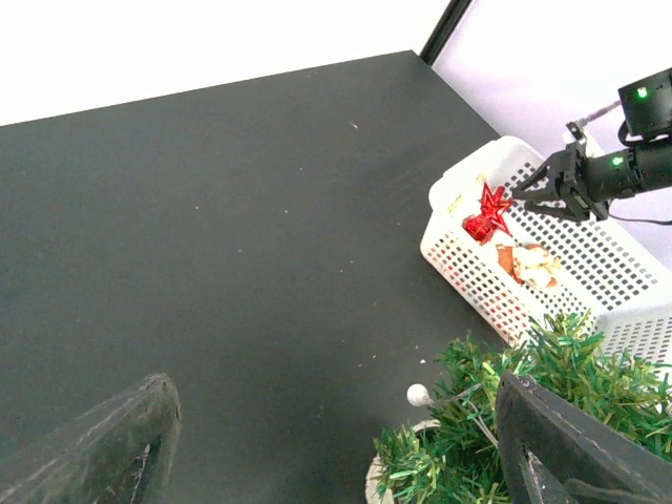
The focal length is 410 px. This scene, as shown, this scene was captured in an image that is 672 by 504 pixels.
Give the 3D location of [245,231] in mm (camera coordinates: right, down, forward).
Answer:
(-107, -26, 481)

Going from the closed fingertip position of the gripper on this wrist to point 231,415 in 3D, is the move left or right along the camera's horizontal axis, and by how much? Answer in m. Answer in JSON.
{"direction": "left", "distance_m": 0.097}

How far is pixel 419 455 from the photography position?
0.694 ft

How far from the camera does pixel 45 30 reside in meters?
0.401

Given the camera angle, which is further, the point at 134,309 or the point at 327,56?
the point at 327,56

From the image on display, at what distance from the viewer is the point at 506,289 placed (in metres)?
0.452

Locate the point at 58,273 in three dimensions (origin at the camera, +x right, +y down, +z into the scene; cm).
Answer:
(-26.3, 1.8, 38.4)

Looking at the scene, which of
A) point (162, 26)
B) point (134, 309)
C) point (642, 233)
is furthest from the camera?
point (642, 233)

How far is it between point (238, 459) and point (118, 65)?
45.1 centimetres

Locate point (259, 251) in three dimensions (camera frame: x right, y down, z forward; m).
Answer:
(-0.089, -0.003, 0.474)

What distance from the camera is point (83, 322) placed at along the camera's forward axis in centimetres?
36.9

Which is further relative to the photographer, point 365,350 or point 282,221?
point 282,221

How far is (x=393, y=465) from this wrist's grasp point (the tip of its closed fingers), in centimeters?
14.7

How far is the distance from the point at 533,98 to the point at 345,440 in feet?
2.445

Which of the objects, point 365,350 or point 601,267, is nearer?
point 365,350

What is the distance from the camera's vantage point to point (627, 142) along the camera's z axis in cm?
49.1

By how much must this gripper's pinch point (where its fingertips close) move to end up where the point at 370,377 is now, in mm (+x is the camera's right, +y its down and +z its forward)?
(35, 99, 345)

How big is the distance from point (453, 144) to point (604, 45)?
302 millimetres

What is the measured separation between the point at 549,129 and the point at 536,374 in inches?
29.00

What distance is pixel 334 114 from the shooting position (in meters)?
0.653

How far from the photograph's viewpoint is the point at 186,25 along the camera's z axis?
0.492 meters

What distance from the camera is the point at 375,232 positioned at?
55.2 cm

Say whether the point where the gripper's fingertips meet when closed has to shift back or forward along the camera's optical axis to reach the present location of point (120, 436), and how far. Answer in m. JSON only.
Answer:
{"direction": "back", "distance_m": 0.025}

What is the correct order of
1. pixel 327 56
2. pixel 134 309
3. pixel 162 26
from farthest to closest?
1. pixel 327 56
2. pixel 162 26
3. pixel 134 309

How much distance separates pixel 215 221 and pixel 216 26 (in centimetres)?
25.7

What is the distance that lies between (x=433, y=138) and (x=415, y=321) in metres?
0.366

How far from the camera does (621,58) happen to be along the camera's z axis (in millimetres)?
689
